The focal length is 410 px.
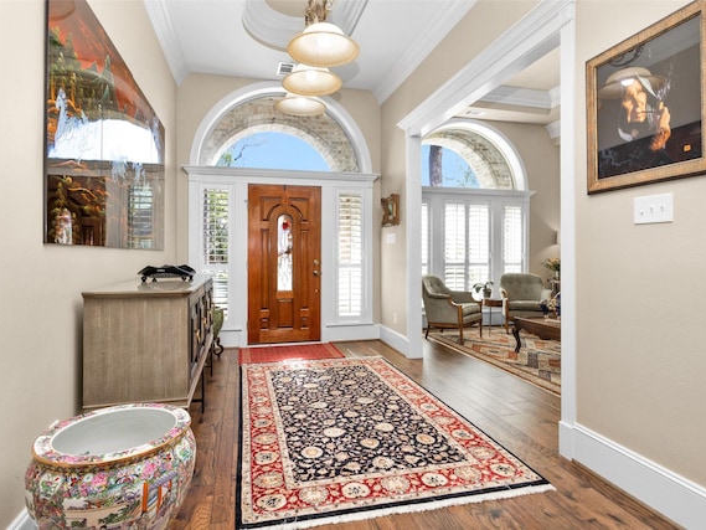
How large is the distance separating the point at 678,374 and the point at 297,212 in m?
4.50

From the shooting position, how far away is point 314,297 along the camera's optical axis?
5659 mm

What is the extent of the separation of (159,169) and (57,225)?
212 centimetres

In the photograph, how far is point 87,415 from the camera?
1578 mm

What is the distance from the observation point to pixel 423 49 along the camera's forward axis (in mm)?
4294

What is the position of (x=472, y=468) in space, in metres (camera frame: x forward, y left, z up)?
(2.25, -0.65, -1.10)

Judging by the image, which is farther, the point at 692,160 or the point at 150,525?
the point at 692,160

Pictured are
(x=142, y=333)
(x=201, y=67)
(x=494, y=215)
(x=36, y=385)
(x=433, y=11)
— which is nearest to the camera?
(x=36, y=385)

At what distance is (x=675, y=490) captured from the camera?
180 cm

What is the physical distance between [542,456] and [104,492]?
2237mm

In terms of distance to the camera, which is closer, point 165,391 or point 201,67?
point 165,391

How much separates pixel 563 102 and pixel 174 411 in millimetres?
2608

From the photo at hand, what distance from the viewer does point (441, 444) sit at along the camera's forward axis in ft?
8.29

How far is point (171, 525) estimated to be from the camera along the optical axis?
1.78m

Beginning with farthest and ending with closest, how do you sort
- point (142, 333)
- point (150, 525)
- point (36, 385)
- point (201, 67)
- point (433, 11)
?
point (201, 67), point (433, 11), point (142, 333), point (36, 385), point (150, 525)

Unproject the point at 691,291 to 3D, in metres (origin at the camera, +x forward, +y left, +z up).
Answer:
(1.75, -1.43, -0.11)

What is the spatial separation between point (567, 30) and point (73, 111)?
2691mm

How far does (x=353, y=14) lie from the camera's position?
397 cm

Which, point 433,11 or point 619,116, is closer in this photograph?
point 619,116

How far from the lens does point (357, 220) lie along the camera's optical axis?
18.8 ft

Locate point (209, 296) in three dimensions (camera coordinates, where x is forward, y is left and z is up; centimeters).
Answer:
(358, 125, -27)

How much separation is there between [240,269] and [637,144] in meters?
4.44

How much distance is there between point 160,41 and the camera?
3.97m
